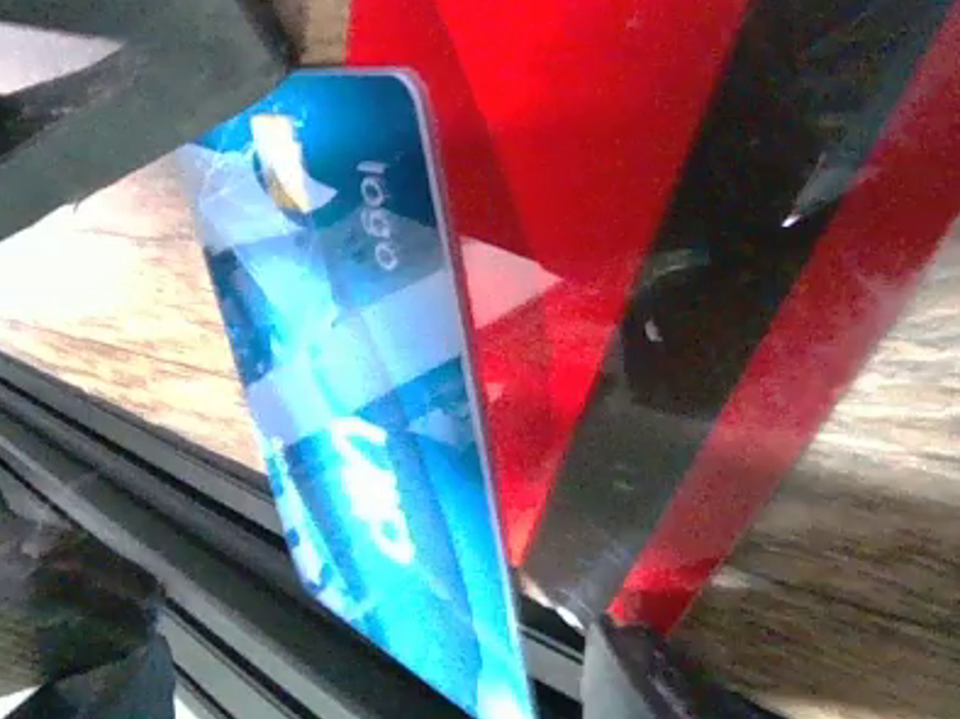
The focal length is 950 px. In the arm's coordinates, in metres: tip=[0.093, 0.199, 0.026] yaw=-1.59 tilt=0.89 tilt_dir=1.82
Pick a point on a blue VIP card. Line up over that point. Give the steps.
Blue VIP card: at (325, 230)
Where the gripper would land: (530, 567)
Gap right in the picture ~ -0.035 m
Gap up in the picture ~ 0.028 m
Picture right, in the arm's axes = (cos(yaw), sin(yaw)) = (cos(-1.59), sin(-1.59)) = (-0.019, -1.000)
Picture up, in the arm's axes = (-sin(yaw), cos(yaw)) = (1.000, -0.019)
Move = gap right * picture right + gap up * picture up = -0.035 * (-0.019, -1.000) + 0.028 * (1.000, -0.019) = (0.029, 0.034) m
Goal = tip + move = (0.093, 0.199) + (0.029, 0.034) = (0.122, 0.233) m
Distance to move = sqrt(0.029**2 + 0.034**2) = 0.045 m
Lined up before moving (within 0.02 m)? 0.045 >= 0.02, so no
